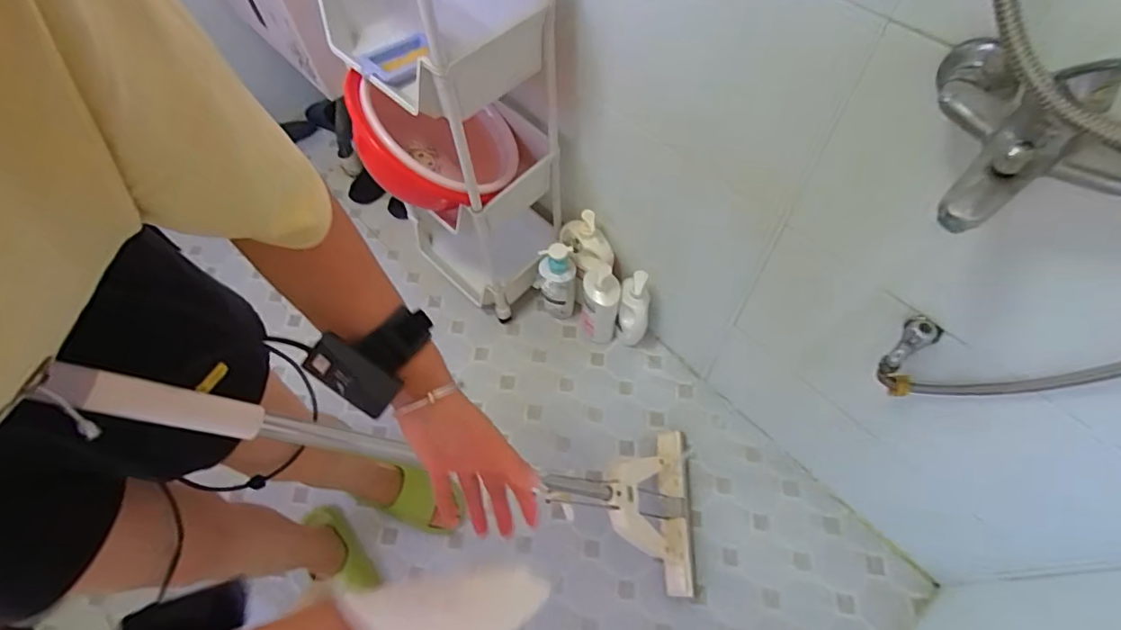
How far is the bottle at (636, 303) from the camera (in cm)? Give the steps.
Endpoints: (638, 270), (631, 346)
Real size ≈ 17.0 cm
Apparent size = √((638 - 631)² + (346 - 270)²) = 76 px
Focal length ≈ 520 px
Distance = focal length · real size / apparent size = 520 · 17.0 / 76 = 116.3 cm
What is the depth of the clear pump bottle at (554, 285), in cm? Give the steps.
Endpoints: (559, 242), (559, 319)
Real size ≈ 17.3 cm
Apparent size = 319 - 242 = 77 px
Distance = focal length · real size / apparent size = 520 · 17.3 / 77 = 116.8 cm
